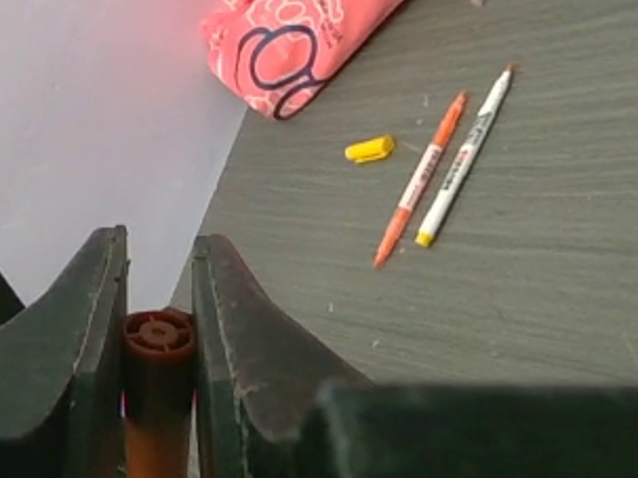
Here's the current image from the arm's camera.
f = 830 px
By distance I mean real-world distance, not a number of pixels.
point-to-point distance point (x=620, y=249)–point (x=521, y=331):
7 cm
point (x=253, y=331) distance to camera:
10 cm
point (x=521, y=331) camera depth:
49 cm
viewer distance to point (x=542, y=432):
4 cm
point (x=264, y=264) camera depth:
69 cm
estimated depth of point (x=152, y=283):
83 cm
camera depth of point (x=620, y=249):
47 cm
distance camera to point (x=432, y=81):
63 cm
